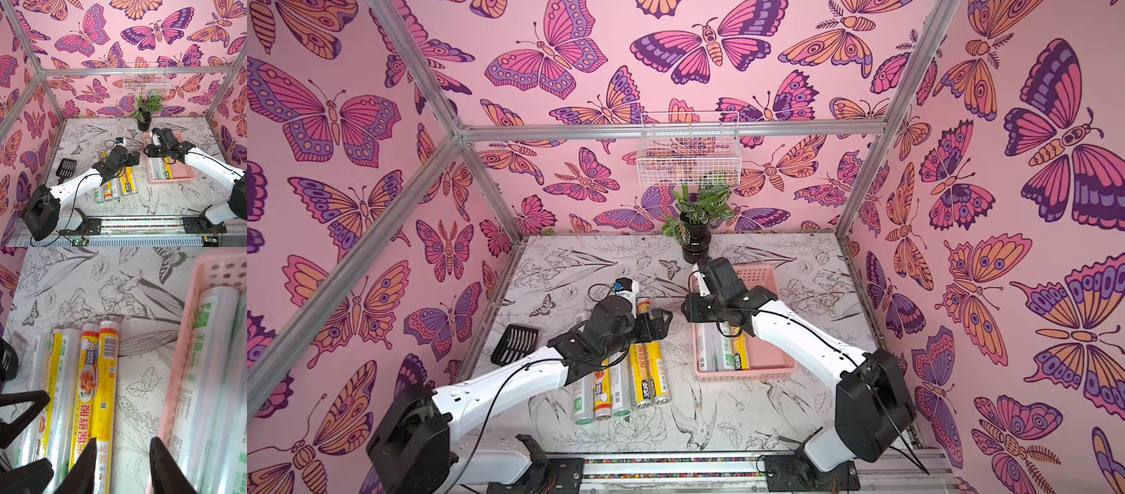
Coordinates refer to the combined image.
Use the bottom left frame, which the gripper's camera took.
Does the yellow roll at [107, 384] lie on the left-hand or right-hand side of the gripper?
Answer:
Left for the yellow roll at [107, 384].
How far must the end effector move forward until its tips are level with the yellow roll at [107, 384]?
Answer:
5.9 inches more.
